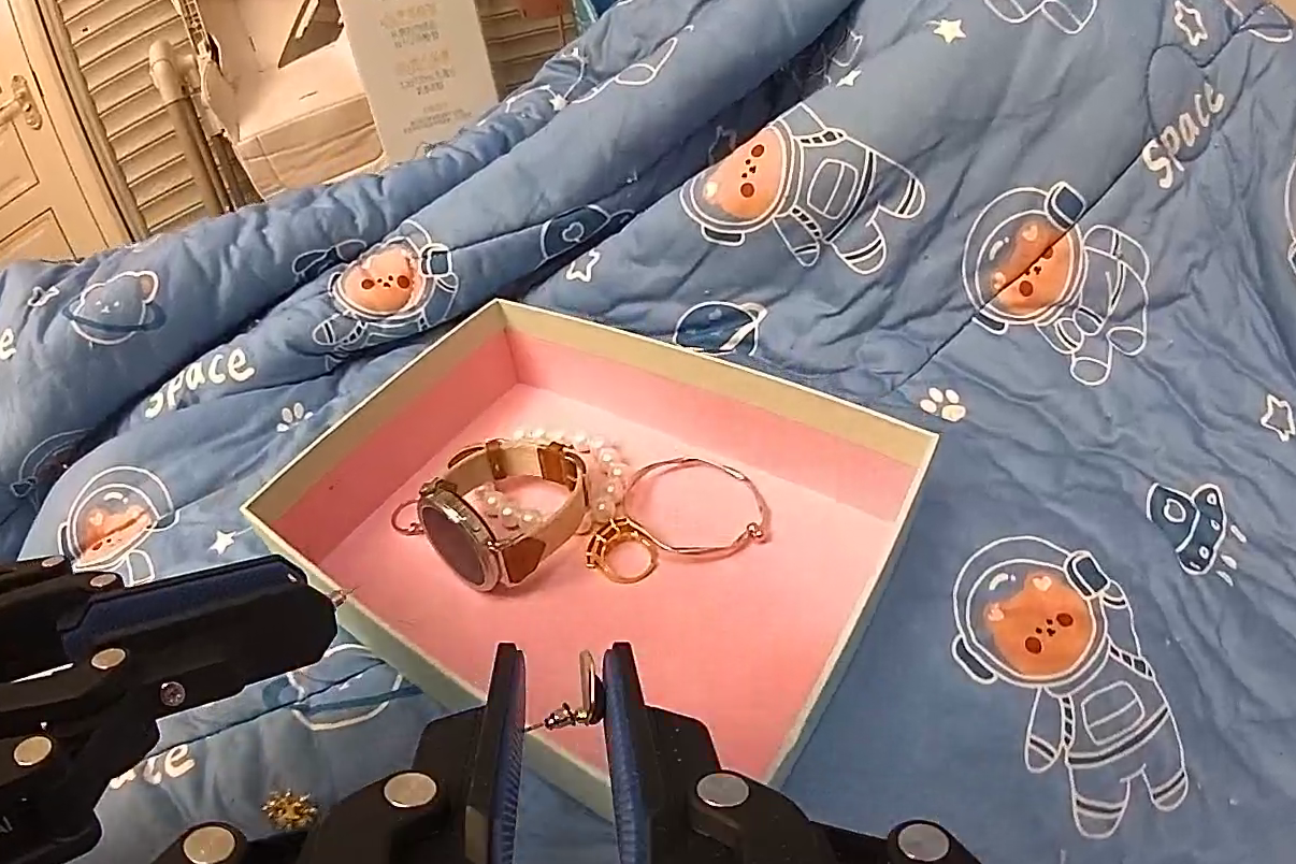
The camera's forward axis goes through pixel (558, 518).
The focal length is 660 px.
What would the coordinates of the watch be in the camera's reference frame (x right, y down, z forward), in inches?

(-0.9, 0.9, 8.8)

